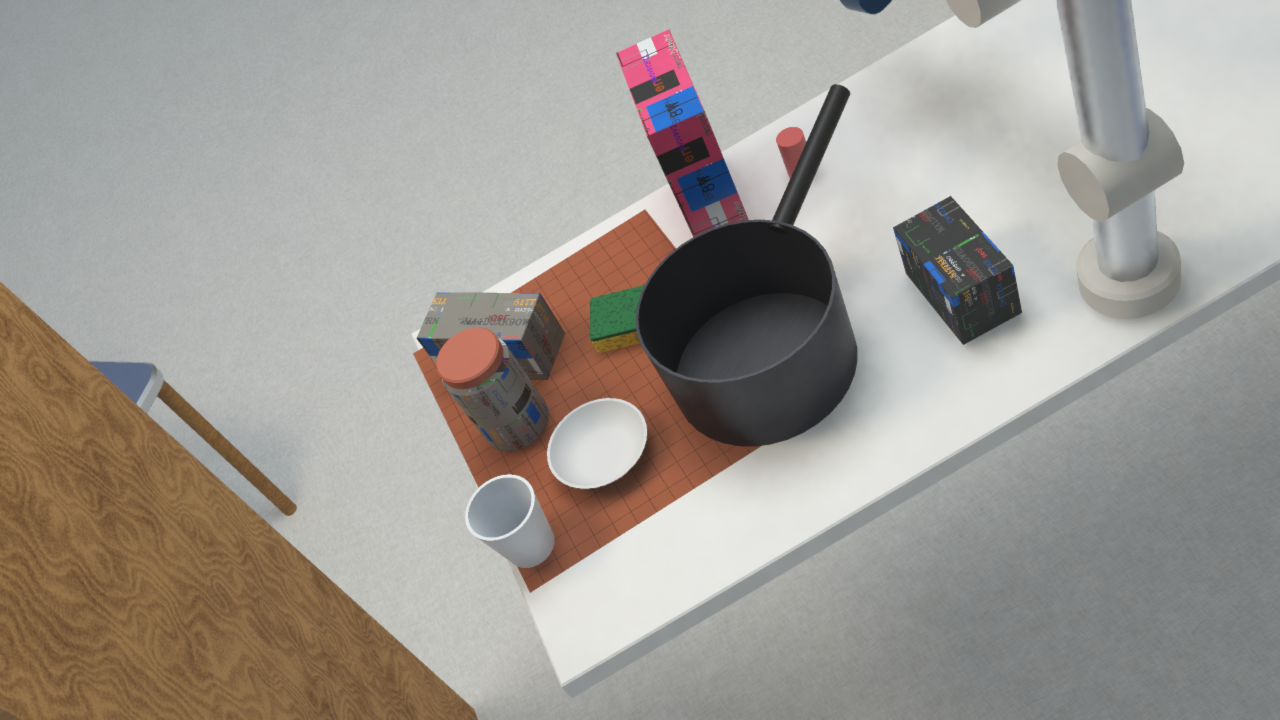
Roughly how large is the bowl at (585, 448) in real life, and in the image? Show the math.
Physical size ≈ 10.8 cm
Edge pixels: (550, 466), (644, 419)
Apparent size = √((644 − 550)² + (466 − 419)²) = 105 px
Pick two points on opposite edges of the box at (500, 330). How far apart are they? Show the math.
Physical size ≈ 15.3 cm
Edge pixels: (426, 318), (562, 340)
Apparent size = √((562 − 426)² + (340 − 318)²) = 138 px
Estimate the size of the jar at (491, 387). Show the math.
Physical size ≈ 14.3 cm
Edge pixels: (453, 336), (532, 442)
Apparent size = √((532 − 453)² + (442 − 336)²) = 132 px
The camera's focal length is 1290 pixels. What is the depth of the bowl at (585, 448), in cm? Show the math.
Distance from the camera = focal length × physical size / apparent size = 1290 × 10.8 / 105 = 132.7 cm
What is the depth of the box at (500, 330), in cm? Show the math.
Distance from the camera = focal length × physical size / apparent size = 1290 × 15.3 / 138 = 143.0 cm
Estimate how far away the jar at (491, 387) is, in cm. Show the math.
Distance from the camera = focal length × physical size / apparent size = 1290 × 14.3 / 132 = 139.8 cm
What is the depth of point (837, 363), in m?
1.237
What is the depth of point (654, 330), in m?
1.308
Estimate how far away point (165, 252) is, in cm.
320.1
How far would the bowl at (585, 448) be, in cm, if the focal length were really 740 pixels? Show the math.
Distance from the camera = focal length × physical size / apparent size = 740 × 10.8 / 105 = 76.1 cm
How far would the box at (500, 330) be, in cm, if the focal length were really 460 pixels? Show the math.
Distance from the camera = focal length × physical size / apparent size = 460 × 15.3 / 138 = 51.0 cm
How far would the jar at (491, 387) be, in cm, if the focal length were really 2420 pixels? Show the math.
Distance from the camera = focal length × physical size / apparent size = 2420 × 14.3 / 132 = 262.2 cm
